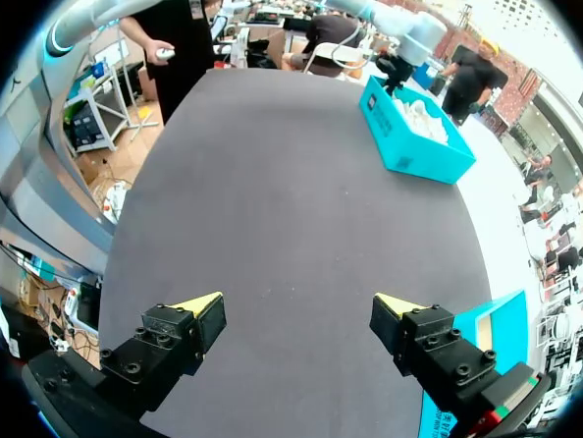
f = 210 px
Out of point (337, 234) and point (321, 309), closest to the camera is point (321, 309).
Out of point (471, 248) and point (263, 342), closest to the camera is point (263, 342).
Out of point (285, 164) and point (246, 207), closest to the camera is point (246, 207).
